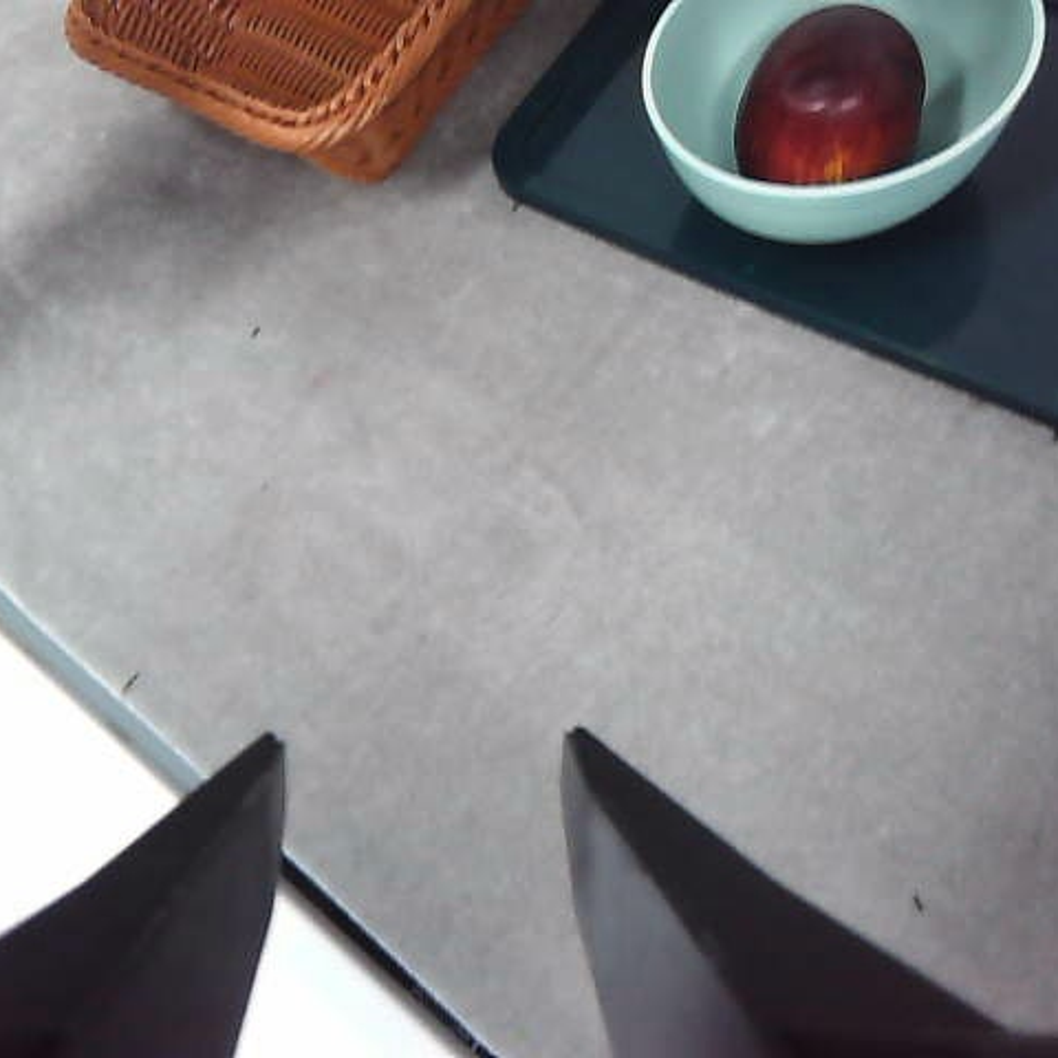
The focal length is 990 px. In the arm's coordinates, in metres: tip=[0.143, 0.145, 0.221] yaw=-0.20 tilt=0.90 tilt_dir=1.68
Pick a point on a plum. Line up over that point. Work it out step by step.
Plum: at (832, 93)
Spot straight below the gripper: (660, 924)
Gap right in the picture ≈ 0.085 m
Gap up in the picture ≈ 0.234 m
Picture right, in the arm's axes = (cos(yaw), sin(yaw)) = (cos(-0.20), sin(-0.20)) = (0.980, -0.199)
Picture up, in the arm's axes = (-sin(yaw), cos(yaw)) = (0.199, 0.980)
Move = gap right * picture right + gap up * picture up = 0.085 * (0.980, -0.199) + 0.234 * (0.199, 0.980) = (0.130, 0.212) m
Target = tip + move = (0.143, 0.145) + (0.130, 0.212) = (0.273, 0.357) m
Distance to move = sqrt(0.130^2 + 0.212^2) = 0.249 m
Lined up to begin with (within 0.02 m)? 0.249 >= 0.02, so no
